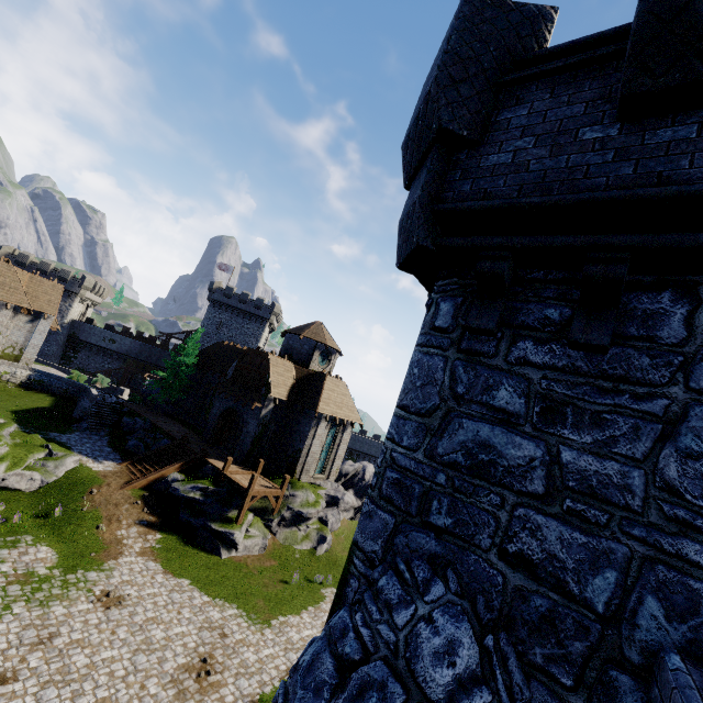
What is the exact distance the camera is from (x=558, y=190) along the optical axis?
3.47m

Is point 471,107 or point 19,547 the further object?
point 19,547

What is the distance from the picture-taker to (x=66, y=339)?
177 feet

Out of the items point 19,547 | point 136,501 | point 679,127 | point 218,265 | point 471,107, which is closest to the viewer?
point 679,127

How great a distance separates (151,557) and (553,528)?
22.6 m

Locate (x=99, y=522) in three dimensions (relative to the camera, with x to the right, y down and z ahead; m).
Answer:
(-14.21, 9.63, 19.81)

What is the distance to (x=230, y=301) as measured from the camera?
57.0 meters

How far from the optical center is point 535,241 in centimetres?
350

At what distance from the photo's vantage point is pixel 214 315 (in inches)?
2239

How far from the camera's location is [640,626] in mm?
2611

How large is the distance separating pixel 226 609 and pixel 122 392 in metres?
34.2

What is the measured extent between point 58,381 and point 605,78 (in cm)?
4362

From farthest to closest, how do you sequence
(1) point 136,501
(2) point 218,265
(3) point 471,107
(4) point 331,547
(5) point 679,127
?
1. (2) point 218,265
2. (4) point 331,547
3. (1) point 136,501
4. (3) point 471,107
5. (5) point 679,127

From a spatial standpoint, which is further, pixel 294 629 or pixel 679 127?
pixel 294 629

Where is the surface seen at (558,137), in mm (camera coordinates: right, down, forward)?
(2143, -2212, 3639)

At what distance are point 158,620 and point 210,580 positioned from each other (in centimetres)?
398

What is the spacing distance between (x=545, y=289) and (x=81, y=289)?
6531cm

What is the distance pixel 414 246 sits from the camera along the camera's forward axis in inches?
167

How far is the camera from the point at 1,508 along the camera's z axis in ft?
60.1

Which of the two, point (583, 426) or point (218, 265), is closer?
point (583, 426)

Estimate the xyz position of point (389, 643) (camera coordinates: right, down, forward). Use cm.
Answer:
(33, 257, 309)

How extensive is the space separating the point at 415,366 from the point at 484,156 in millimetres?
2569

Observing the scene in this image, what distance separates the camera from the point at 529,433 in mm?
3393
